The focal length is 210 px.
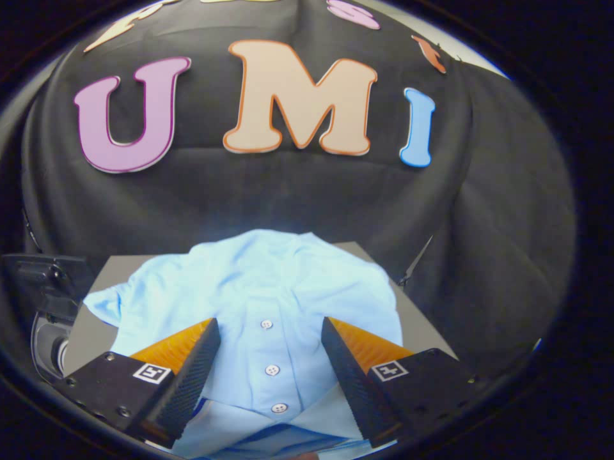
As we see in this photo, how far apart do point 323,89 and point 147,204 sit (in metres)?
0.494

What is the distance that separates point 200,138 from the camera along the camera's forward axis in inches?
13.36

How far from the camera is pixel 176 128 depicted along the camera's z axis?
307mm

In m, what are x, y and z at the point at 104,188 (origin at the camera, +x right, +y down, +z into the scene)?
(-0.468, -0.123, 0.310)

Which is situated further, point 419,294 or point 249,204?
point 419,294

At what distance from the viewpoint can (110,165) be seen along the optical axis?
0.945ft

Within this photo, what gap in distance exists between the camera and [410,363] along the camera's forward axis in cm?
6.6

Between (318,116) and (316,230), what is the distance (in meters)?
0.339

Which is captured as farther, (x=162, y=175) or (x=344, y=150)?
(x=344, y=150)

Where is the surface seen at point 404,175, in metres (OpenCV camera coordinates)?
(0.306, -0.193, 0.579)

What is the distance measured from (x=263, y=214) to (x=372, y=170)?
320 millimetres

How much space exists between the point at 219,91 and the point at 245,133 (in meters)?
0.122

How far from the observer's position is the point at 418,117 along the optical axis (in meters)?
0.481

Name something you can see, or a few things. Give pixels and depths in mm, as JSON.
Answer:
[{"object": "counter", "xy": [423, 326], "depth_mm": 176}]

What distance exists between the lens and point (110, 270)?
0.178 m

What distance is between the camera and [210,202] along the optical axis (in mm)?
424

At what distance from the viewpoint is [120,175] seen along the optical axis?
12.33 inches

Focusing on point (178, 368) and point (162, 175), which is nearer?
point (178, 368)
